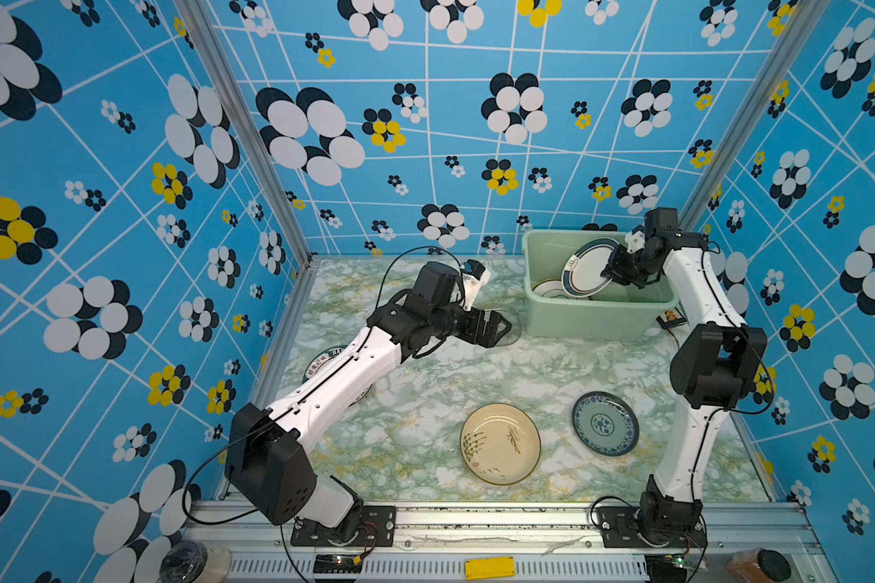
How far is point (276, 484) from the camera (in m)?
0.409
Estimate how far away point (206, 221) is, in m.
0.809
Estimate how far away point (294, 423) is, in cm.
43.3
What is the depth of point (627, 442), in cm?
84.9
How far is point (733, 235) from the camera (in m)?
0.966
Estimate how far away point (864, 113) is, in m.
0.651
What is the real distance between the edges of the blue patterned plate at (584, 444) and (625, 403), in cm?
14.5
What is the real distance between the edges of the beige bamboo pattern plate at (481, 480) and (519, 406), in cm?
17.8
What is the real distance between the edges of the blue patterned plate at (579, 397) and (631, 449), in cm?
15.2
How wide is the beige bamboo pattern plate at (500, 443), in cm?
17.6
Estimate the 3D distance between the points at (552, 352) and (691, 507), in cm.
45.2
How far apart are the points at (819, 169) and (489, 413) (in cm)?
83.4
